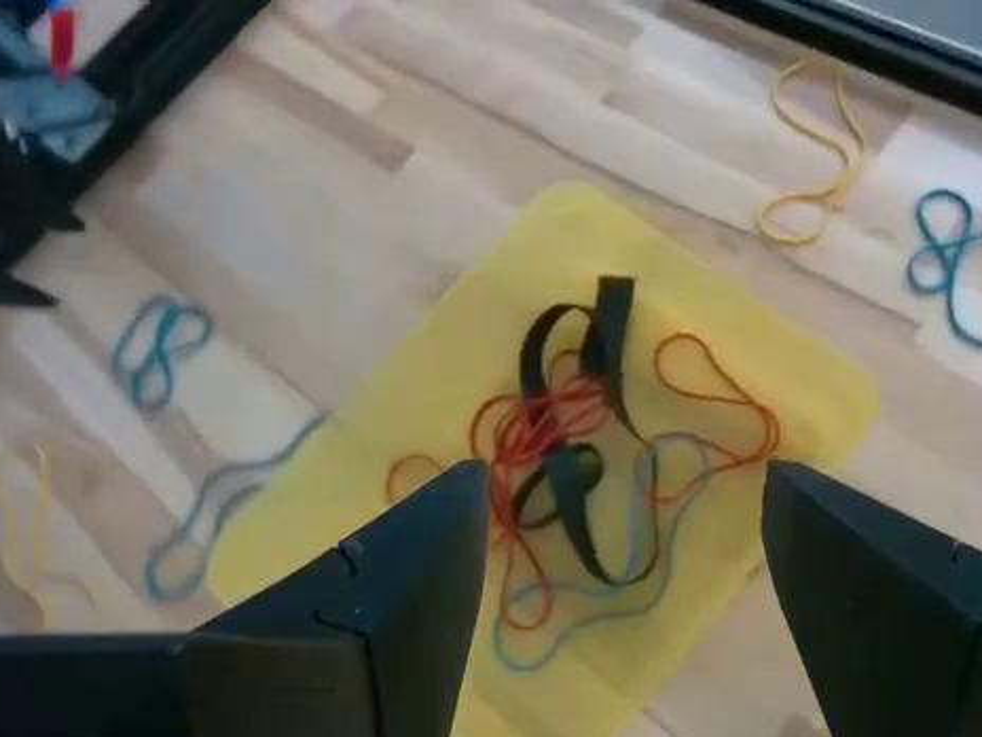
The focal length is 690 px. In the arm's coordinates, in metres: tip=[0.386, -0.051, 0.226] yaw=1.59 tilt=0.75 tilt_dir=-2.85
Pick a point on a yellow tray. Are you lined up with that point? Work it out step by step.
Yellow tray: at (549, 712)
Spot straight below the gripper: (720, 591)
Error right in the image ~ -0.082 m
Error up in the image ~ -0.052 m
Image right, in the arm's axes = (cos(yaw), sin(yaw)) = (cos(1.59), sin(1.59)) = (-0.019, 1.000)
Image up, in the arm's axes = (-sin(yaw), cos(yaw)) = (-1.000, -0.019)
Move = error right * image right + error up * image up = -0.082 * (-0.019, 1.000) + (-0.052) * (-1.000, -0.019) = (0.054, -0.081) m
Target = tip + move = (0.386, -0.051) + (0.054, -0.081) = (0.440, -0.132) m
Distance to move = sqrt(0.054**2 + (-0.081)**2) = 0.097 m
Lined up (within 0.02 m)? 0.097 >= 0.02, so no
